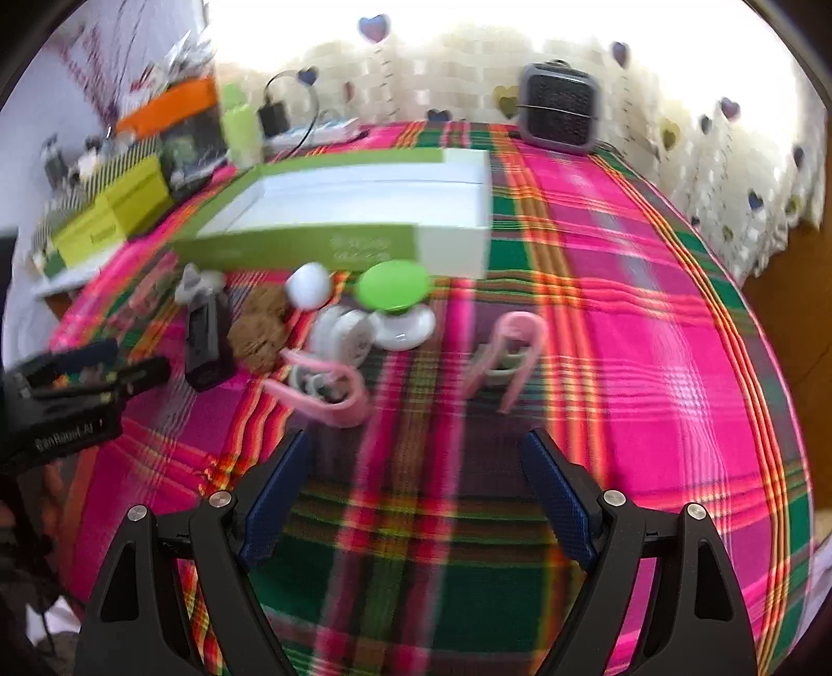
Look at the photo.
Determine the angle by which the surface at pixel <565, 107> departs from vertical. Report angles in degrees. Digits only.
7

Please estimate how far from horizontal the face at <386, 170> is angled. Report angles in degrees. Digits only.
85

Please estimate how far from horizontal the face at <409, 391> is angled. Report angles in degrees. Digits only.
0

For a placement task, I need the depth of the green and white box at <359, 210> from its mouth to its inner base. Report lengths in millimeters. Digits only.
34

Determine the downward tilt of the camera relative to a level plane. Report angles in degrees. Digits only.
50

